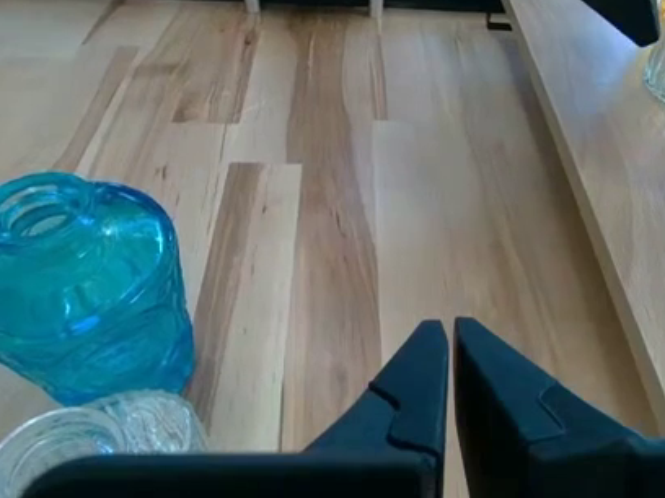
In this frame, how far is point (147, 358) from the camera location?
200mm

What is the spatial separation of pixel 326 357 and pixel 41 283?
119 millimetres

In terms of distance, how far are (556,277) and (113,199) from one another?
0.699ft

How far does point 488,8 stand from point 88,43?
1.104ft

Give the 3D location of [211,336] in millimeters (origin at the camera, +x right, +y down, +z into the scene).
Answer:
(-55, 41, 255)

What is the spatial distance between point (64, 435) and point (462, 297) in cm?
18.2

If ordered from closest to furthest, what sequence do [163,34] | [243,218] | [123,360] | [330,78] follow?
[123,360] < [243,218] < [330,78] < [163,34]

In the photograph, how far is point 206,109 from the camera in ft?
1.227

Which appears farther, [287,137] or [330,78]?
[330,78]

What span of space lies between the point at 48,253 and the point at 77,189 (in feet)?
0.083

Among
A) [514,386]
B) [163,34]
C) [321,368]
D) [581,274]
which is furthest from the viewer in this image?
[163,34]

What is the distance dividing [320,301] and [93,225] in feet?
0.386

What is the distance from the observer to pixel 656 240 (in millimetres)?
229

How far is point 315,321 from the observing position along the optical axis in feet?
0.848

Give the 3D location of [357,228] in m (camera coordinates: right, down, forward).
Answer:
(0.015, -0.011, 0.299)

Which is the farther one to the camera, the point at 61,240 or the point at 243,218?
the point at 243,218

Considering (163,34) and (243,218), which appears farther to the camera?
(163,34)

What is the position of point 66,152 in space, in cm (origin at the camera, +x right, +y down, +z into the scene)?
(-16.1, -5.9, 34.5)

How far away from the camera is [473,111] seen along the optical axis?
373 millimetres

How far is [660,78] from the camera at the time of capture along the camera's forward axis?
1.005 feet

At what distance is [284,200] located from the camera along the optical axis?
31.3cm

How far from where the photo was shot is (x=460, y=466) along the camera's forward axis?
0.687 ft

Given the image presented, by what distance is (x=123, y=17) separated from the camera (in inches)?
18.21
